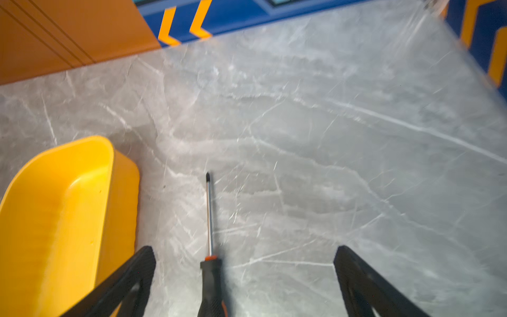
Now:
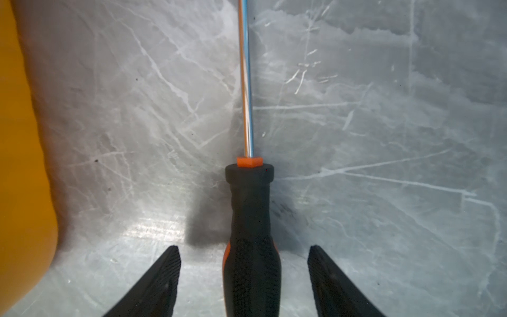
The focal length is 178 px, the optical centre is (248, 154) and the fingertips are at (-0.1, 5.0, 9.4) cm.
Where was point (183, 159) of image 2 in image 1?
[186, 262]
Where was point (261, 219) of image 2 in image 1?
[215, 289]
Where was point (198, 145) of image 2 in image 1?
[193, 253]
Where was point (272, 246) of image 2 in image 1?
[221, 306]
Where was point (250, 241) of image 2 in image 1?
[208, 301]
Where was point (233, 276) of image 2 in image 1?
out of view
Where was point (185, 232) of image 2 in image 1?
[184, 305]
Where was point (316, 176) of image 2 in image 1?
[248, 263]
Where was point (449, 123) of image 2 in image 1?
[309, 225]
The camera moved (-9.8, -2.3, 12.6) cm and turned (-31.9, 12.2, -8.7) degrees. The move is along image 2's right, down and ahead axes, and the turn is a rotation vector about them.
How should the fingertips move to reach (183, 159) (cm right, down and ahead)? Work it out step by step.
Same point in image 1: (186, 262)
Lens distortion: small
With the camera's turn undone = (186, 262) rotated by (31.9, -12.2, 8.7) degrees = (144, 144)
Shift in x = 144 - 183 = -39 px
Pixels from centre = 144 - 248 = -104 px
Depth = (focal length · move right - pixels from centre · move ahead) / shift = (178 · (-9.8) - (-104) · 12.6) / (-39) = (-1744.4 - (-1310.4)) / (-39) = -434 / (-39) = 11.1 cm
Right of the camera = (x - centre x) · depth / focal length = (183 - 248) · 11.1 / 178 = -4.1 cm
Down from the camera = (y - centre y) · depth / focal length = (159 - 154) · 11.1 / 178 = 0.3 cm
From the fingertips = (right, down, depth) - fingertips = (-4.1, 0.3, 11.1) - (-0.1, 5.0, 9.4) = (-4.0, -4.7, 1.7) cm
If I closed now, would that point be between the fingertips? no
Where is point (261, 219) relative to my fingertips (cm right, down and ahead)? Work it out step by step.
Same point in image 1: (215, 289)
Lens distortion: small
With the camera's turn undone = (215, 289) rotated by (31.9, -12.2, 8.7) degrees = (173, 167)
Shift in x = 173 - 261 = -88 px
Pixels from centre = 173 - 248 = -75 px
Depth = (focal length · move right - pixels from centre · move ahead) / shift = (178 · (-9.8) - (-75) · 12.6) / (-88) = (-1744.4 - (-945)) / (-88) = -799.4 / (-88) = 9.1 cm
Right of the camera ≈ 0.6 cm
Down from the camera ≈ 3.1 cm
From the fingertips = (right, down, depth) - fingertips = (0.6, 3.1, 9.1) - (-0.1, 5.0, 9.4) = (0.7, -1.9, -0.3) cm
If I closed now, would that point be between the fingertips? no
